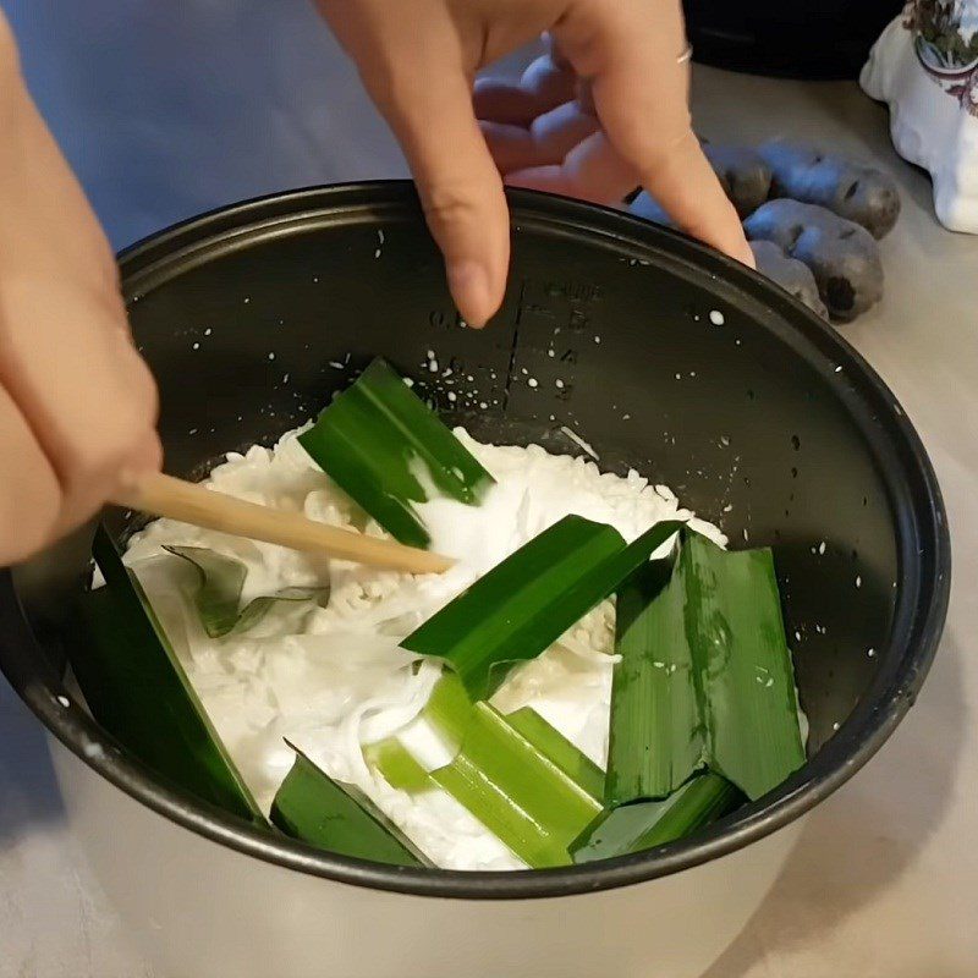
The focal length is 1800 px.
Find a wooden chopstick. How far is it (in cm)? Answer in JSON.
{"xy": [270, 525], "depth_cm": 46.0}
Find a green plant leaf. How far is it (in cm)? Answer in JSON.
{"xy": [149, 688], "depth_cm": 44.6}
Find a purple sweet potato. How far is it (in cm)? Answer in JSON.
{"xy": [834, 185], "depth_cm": 63.5}
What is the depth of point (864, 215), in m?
0.635
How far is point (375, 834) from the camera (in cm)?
43.0
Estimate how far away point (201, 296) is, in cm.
50.0
